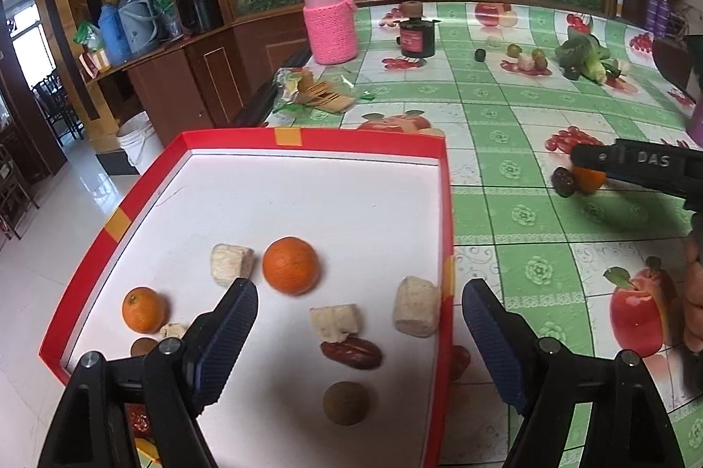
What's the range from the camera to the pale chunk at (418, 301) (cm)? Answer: 15
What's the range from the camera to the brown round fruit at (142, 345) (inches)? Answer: 5
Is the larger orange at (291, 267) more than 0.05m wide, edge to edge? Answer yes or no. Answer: no
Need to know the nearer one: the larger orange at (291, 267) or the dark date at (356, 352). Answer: dark date
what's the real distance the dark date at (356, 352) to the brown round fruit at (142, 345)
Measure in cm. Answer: 12
